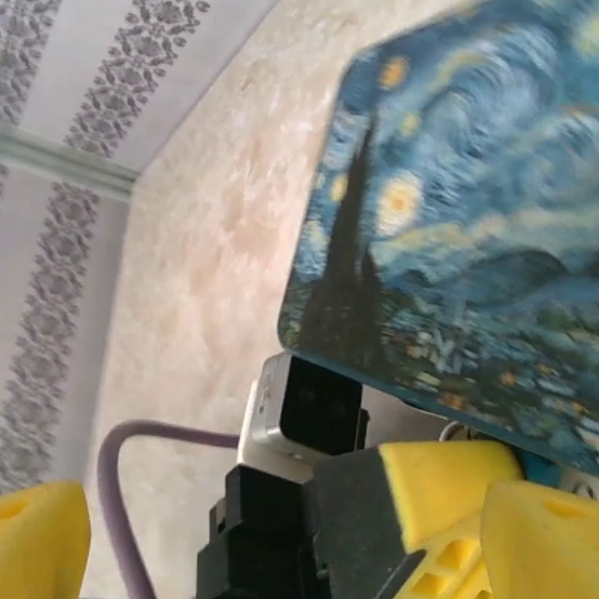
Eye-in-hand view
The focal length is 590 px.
Q1. if the hand moves 2 inches straight ahead, does it still fall short of the Starry Night lid
(A) Yes (B) No
A1. (A) Yes

Q2. What planar nudge makes the fingers point straight at the Starry Night lid?
(A) right by 2.4 inches, then up by 0.6 inches (B) left by 2.4 inches, then up by 0.6 inches
A2. (A) right by 2.4 inches, then up by 0.6 inches

